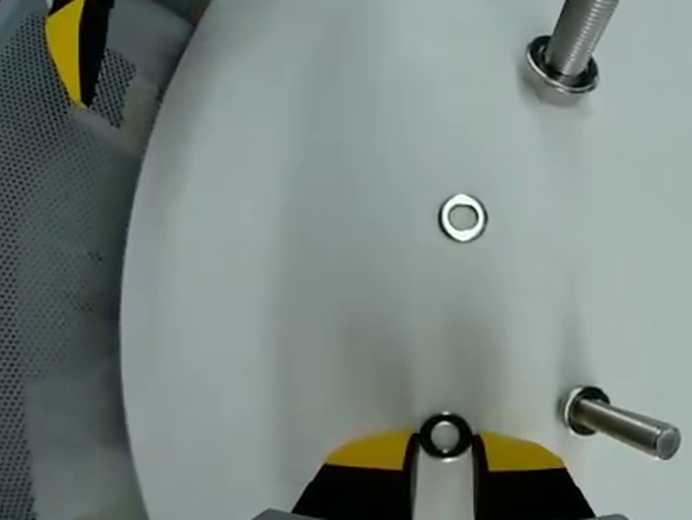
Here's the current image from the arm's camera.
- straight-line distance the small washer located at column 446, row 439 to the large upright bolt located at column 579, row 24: 7 in
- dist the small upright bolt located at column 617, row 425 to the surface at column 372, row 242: 4 in
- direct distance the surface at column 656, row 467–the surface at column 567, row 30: 7 in
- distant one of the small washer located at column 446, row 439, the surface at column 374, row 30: The surface at column 374, row 30
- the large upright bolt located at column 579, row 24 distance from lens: 4 in
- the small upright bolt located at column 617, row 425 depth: 3 in
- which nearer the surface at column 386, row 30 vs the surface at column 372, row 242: The surface at column 372, row 242
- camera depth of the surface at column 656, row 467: 3 in
